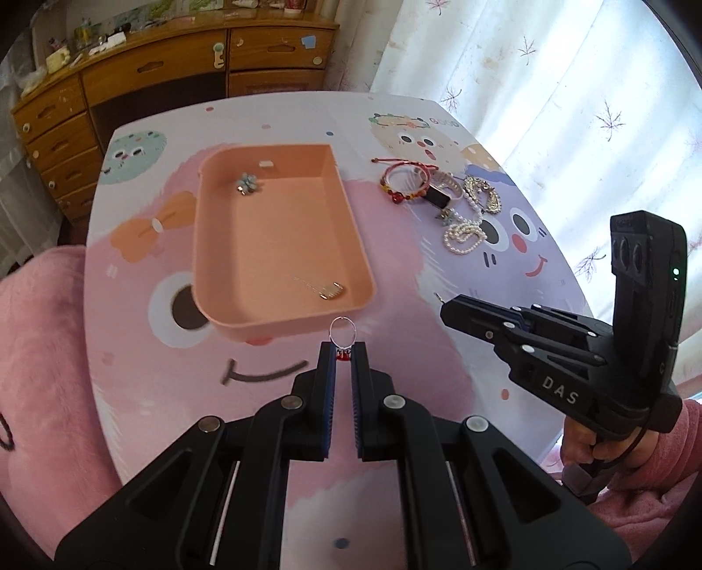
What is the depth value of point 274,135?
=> 32.1 centimeters
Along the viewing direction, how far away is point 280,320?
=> 16.9 centimeters
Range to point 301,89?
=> 78.3 centimeters
